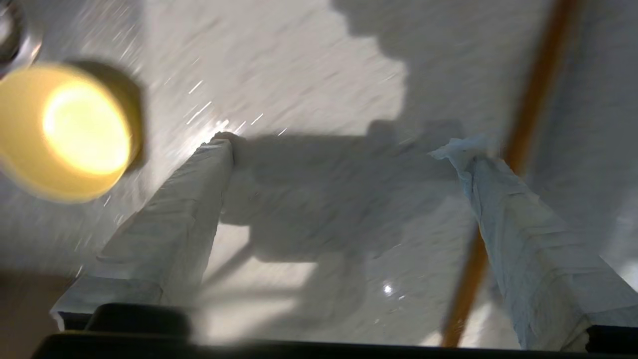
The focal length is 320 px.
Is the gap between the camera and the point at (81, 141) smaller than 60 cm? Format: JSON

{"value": true}

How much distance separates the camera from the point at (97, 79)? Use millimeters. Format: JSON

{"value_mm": 276}

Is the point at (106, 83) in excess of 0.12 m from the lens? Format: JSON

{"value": true}

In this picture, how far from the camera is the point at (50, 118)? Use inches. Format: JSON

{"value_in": 11.5}

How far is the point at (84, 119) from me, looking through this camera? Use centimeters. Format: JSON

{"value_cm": 29.1}

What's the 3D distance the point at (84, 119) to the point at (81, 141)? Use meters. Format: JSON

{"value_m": 0.022}

